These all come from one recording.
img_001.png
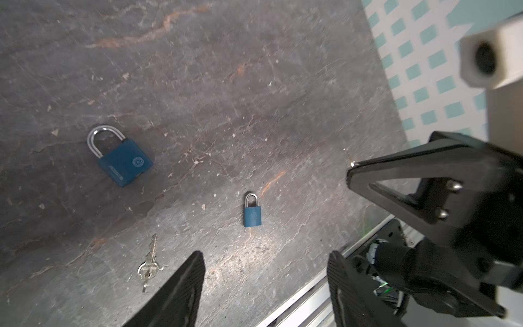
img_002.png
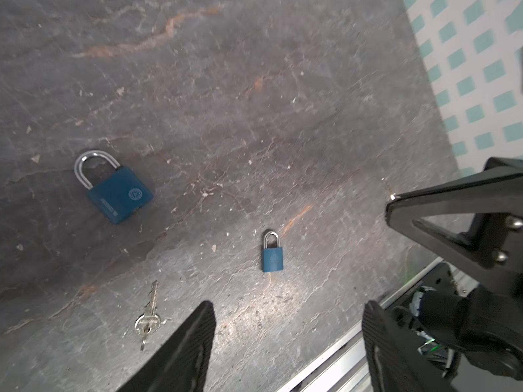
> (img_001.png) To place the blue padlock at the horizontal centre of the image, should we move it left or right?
Right.
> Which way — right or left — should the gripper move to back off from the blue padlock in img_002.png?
Right.
